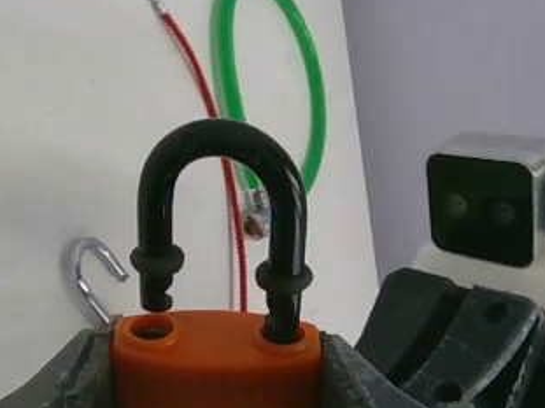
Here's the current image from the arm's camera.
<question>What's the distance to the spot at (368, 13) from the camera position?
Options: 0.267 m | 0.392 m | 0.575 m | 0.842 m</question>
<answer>0.842 m</answer>
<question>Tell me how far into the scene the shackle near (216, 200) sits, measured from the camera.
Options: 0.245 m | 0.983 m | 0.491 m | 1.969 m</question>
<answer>0.491 m</answer>
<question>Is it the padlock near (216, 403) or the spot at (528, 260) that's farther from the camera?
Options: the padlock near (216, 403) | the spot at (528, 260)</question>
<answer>the spot at (528, 260)</answer>
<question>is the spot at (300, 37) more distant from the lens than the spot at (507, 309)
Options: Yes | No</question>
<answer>Yes</answer>
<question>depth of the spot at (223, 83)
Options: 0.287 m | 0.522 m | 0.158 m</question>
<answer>0.522 m</answer>
